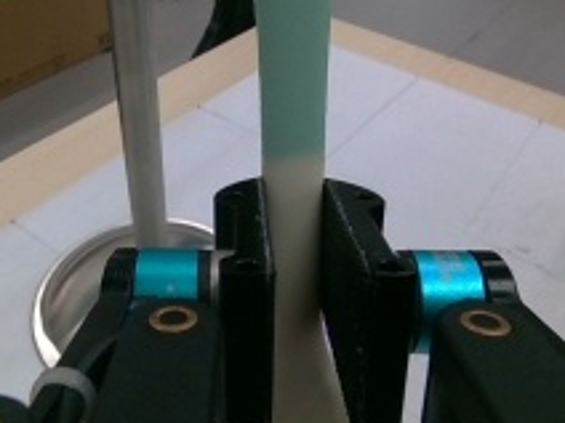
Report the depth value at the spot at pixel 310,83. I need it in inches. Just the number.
3.5
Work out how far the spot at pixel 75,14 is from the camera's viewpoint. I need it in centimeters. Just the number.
178.1
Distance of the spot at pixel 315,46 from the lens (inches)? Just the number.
3.4
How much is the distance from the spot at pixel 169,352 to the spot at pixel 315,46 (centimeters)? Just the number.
5.1
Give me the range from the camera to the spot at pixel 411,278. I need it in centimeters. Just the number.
7.6
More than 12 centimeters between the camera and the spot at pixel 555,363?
no
